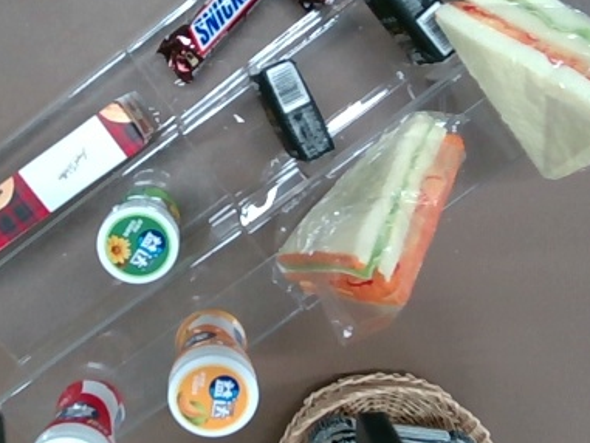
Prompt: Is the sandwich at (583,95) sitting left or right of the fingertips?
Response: right

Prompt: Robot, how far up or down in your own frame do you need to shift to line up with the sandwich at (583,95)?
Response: 3.7 inches up

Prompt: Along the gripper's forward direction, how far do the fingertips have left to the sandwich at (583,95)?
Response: 7.2 inches

